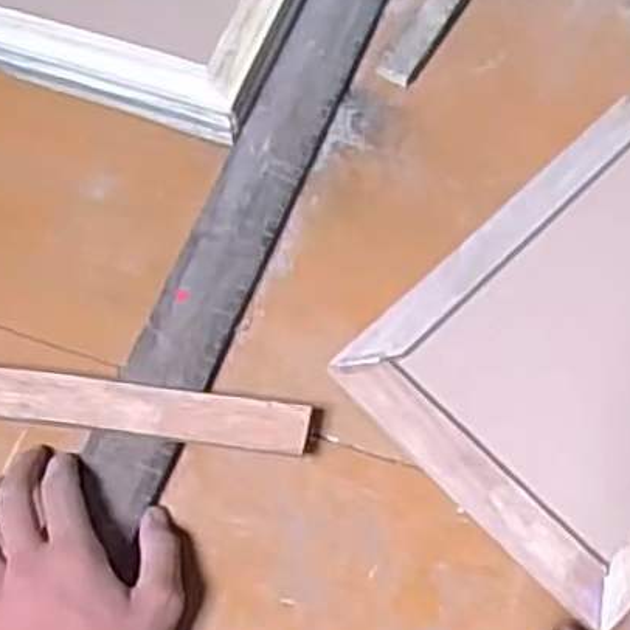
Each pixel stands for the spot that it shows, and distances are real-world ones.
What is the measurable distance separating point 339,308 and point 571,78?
0.739 feet

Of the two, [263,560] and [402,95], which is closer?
[263,560]

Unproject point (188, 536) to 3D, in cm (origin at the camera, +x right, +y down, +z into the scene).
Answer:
(-7.1, 12.4, 56.2)

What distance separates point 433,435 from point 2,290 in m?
0.28

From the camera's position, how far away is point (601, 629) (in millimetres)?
514

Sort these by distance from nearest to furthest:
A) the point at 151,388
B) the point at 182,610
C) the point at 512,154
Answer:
the point at 182,610 → the point at 151,388 → the point at 512,154

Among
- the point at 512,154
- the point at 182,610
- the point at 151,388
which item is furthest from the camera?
the point at 512,154

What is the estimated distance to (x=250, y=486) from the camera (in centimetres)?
57.3

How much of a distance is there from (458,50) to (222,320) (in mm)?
250

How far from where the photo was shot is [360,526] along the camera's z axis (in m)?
0.56

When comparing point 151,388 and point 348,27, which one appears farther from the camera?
point 348,27

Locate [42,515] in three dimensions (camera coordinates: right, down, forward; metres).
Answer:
(-0.142, 0.105, 0.528)

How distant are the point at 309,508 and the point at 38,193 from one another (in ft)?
0.89

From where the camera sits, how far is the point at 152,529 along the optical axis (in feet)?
1.81

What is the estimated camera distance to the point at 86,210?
65.0cm

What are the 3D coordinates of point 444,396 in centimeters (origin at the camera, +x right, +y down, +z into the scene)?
(7.5, 4.7, 57.4)

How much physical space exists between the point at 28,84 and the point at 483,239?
0.32 meters

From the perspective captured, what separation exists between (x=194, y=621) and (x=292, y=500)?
84mm

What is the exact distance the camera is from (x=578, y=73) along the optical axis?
0.67 metres

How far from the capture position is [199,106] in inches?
25.02

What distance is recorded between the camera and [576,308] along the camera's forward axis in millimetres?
589

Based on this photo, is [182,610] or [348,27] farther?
[348,27]

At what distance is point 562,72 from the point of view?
667 millimetres
